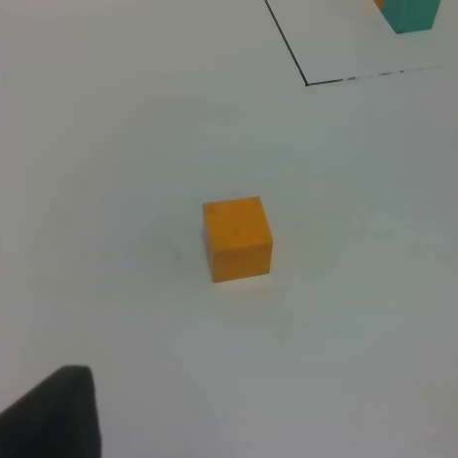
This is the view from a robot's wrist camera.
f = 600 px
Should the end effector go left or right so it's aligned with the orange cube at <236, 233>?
left
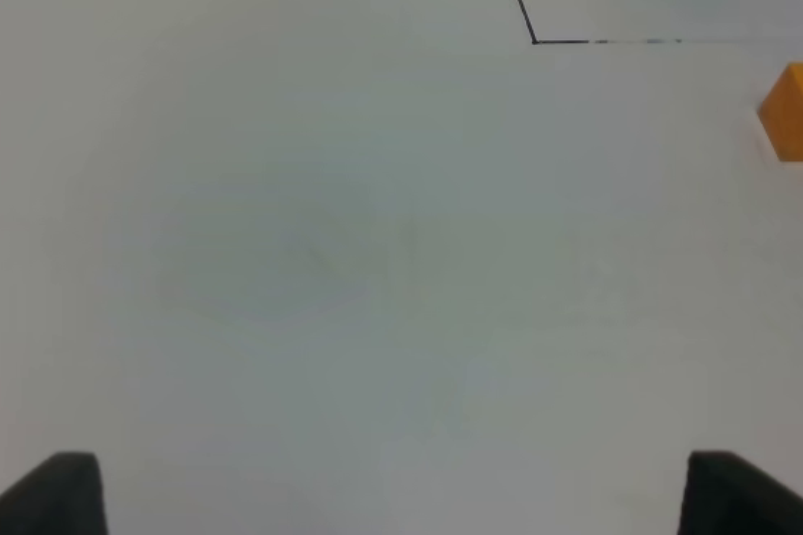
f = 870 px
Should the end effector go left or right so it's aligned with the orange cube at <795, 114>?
right
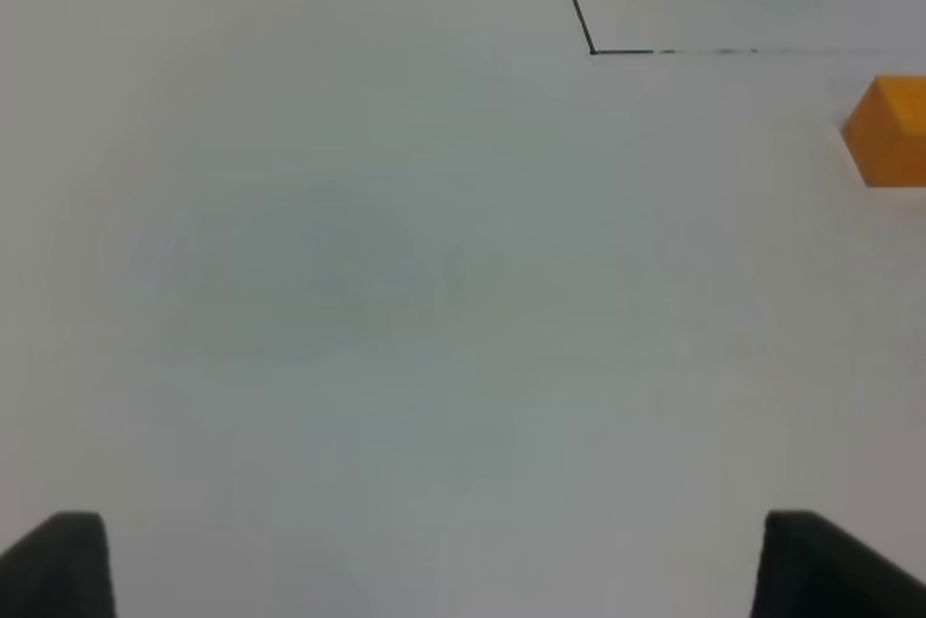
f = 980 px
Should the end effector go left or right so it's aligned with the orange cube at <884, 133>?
right
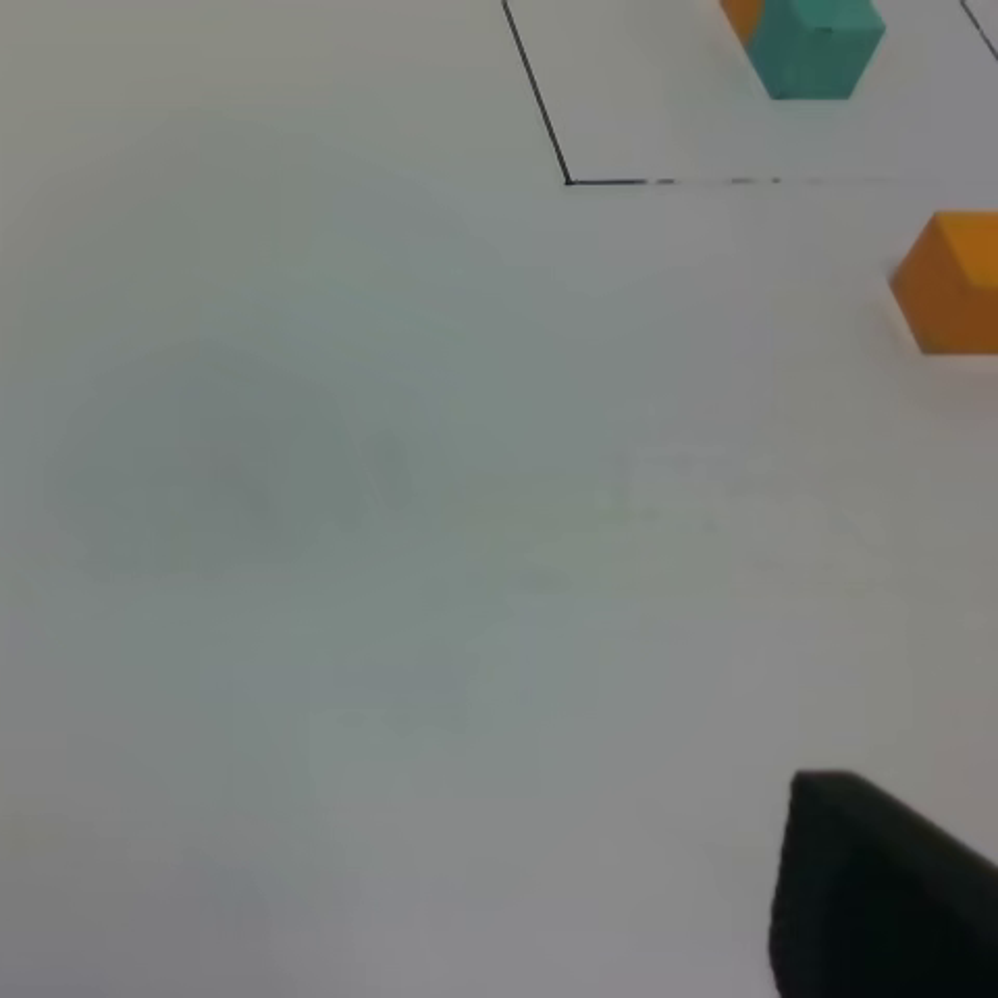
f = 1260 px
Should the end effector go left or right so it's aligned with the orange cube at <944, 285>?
right
